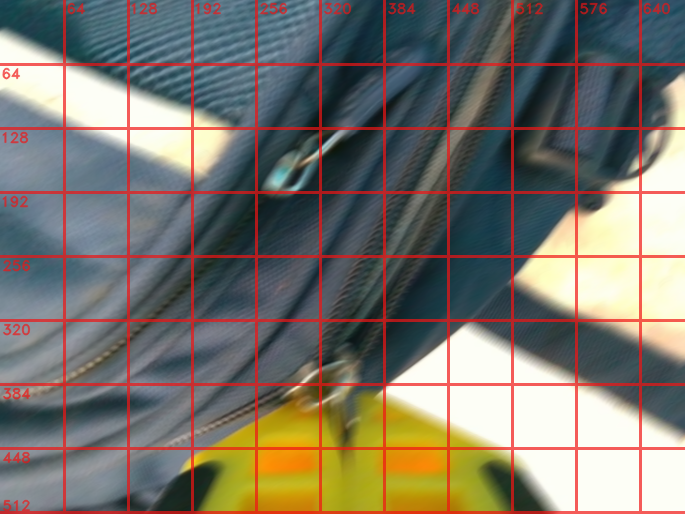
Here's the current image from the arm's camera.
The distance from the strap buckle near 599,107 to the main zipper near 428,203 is 2.4 inches.
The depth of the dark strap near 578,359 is 6.2 inches.
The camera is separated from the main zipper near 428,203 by 3.5 inches.
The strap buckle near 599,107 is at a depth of 4.4 inches.
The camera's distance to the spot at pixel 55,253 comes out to 2.9 inches.
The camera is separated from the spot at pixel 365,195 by 3.3 inches.
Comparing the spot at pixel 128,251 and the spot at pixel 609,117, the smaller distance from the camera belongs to the spot at pixel 128,251.
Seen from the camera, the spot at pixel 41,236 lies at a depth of 2.9 inches.
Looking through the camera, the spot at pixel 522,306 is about 6.4 inches away.
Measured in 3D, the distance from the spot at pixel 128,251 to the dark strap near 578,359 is 6.2 inches.
